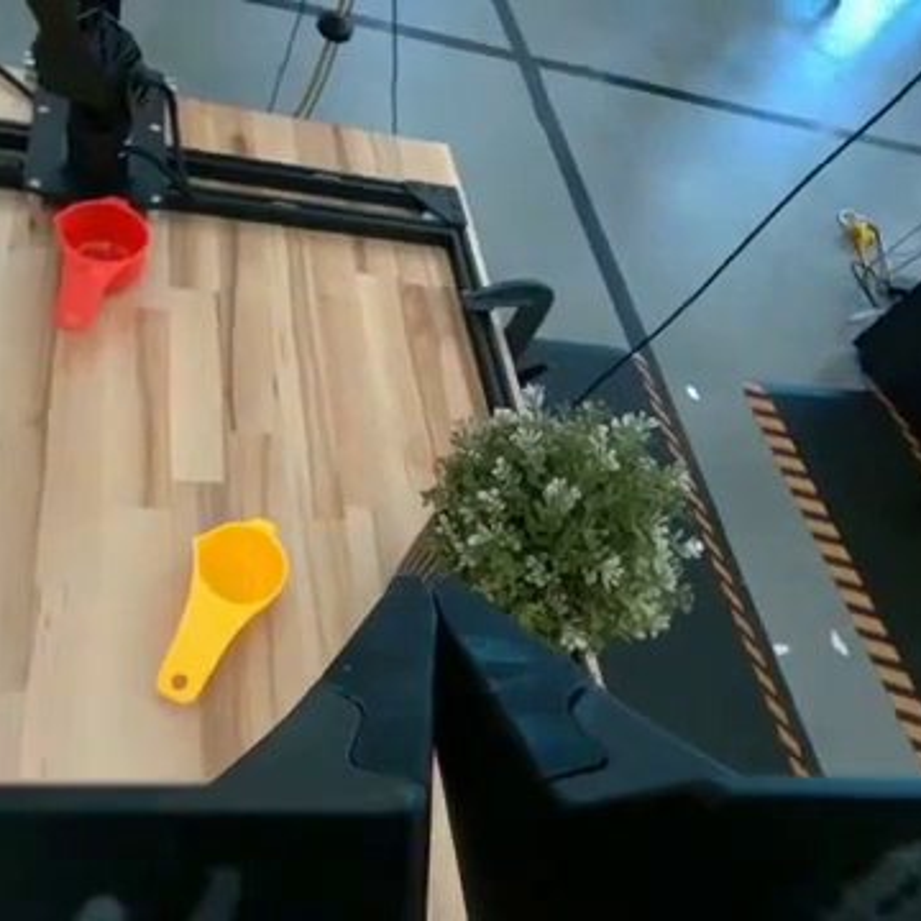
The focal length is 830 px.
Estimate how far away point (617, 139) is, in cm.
292.6
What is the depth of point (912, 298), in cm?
240.9
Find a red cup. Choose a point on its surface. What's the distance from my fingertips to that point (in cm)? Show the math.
Where the fingertips would meet: at (437, 607), depth ≈ 10.9 cm
Red cup: at (95, 244), depth ≈ 73.3 cm
Ahead = object depth - fingertip depth = 73.3 - 10.9 = 62.4 cm
Right of the fingertips ≈ -24.2 cm
Down from the fingertips ≈ -21.4 cm
Total distance = sqrt(ahead^2 + right^2 + down^2) = sqrt(62.4^2 + (-24.2)^2 + (-21.4)^2) = 70.3 cm
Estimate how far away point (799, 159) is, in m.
3.245
